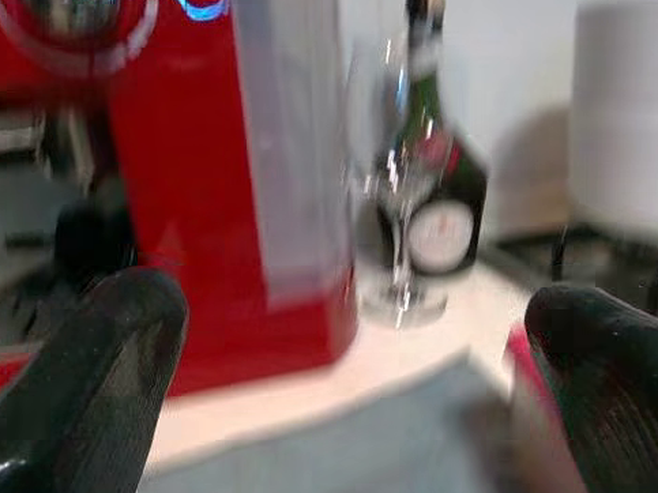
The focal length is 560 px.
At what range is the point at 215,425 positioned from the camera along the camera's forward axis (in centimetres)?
31.2

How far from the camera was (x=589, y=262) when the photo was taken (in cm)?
47.6

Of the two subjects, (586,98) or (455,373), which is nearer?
(455,373)

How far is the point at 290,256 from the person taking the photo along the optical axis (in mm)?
333

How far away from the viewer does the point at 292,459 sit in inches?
10.81

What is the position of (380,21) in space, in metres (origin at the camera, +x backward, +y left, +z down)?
(-0.519, -0.048, -0.212)

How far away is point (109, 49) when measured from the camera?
27.1cm

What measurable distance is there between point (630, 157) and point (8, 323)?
447mm

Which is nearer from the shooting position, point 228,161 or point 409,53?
point 228,161

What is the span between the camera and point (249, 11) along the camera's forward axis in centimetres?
28.6

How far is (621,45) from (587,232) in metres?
0.17

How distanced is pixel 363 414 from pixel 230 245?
0.398 feet

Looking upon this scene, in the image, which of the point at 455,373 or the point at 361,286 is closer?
the point at 455,373

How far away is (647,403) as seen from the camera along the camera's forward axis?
6.8 centimetres

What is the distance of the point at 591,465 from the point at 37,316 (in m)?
0.37

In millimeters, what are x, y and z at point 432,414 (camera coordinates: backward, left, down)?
(-301, -56, 91)

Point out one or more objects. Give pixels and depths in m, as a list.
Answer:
- red coffee machine (149, 121): 0.290 m

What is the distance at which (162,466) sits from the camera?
277mm
